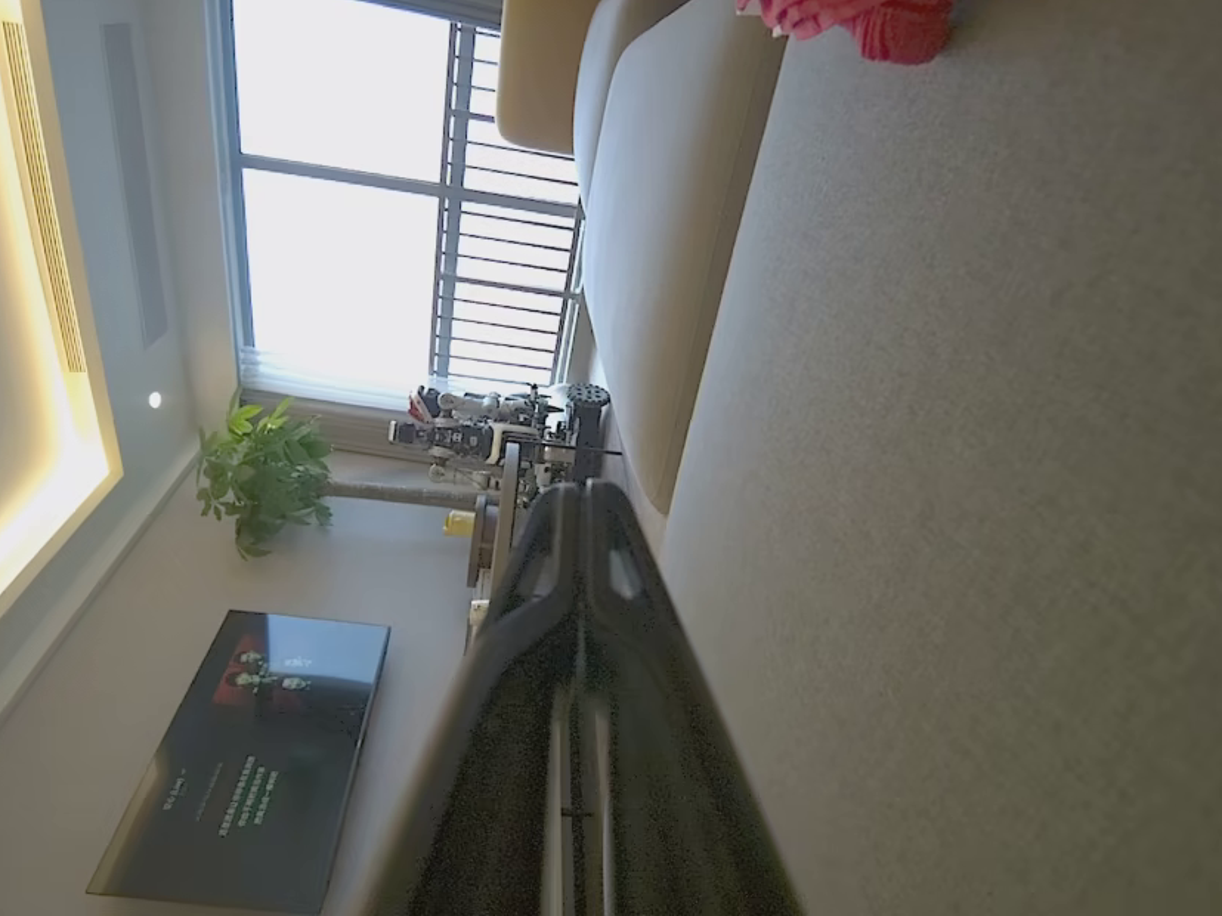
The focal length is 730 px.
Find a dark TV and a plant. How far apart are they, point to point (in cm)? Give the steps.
Dark TV: pixel (226, 832), depth ≈ 249.4 cm
Plant: pixel (266, 455), depth ≈ 380.1 cm
Offset in the image plane ≈ 134.7 cm
Depth offset = 380.1 − 249.4 = 130.7 cm
Straight-line distance = √(offset in the image plane² + depth offset²) = √(134.7² + 130.7²) = 187.7 cm
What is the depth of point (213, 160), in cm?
379.8
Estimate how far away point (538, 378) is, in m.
4.82
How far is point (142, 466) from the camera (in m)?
4.05
